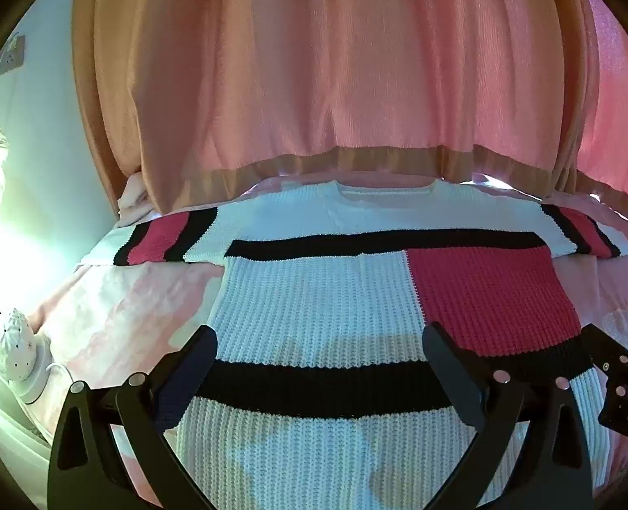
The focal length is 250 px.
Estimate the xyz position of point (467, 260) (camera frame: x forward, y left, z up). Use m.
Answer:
(0.256, -0.180, -0.007)

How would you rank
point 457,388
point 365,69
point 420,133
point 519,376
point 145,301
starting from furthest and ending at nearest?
point 420,133 > point 365,69 > point 145,301 > point 519,376 > point 457,388

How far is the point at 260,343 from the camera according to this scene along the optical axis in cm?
20.4

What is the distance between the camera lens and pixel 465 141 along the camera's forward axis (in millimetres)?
378

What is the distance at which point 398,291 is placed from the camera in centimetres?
23.3

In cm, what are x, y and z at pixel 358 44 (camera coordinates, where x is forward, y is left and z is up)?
(30.7, -7.2, 35.5)

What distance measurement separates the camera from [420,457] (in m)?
0.111

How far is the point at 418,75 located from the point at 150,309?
1.798 ft

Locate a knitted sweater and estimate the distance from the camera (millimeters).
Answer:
(319, 304), 233 millimeters

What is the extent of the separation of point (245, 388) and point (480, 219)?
0.384 meters

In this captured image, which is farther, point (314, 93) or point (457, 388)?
point (314, 93)

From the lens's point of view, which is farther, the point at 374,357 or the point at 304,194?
the point at 304,194

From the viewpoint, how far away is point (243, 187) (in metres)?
0.482

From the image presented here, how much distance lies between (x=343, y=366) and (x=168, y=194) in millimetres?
459

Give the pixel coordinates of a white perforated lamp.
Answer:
(14,345)

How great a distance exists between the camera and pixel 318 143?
0.443m

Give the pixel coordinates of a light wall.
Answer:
(44, 149)

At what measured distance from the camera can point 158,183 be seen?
40.7cm

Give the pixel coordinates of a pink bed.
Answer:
(126, 313)

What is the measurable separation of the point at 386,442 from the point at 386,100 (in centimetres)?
47.6

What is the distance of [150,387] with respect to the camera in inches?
2.54
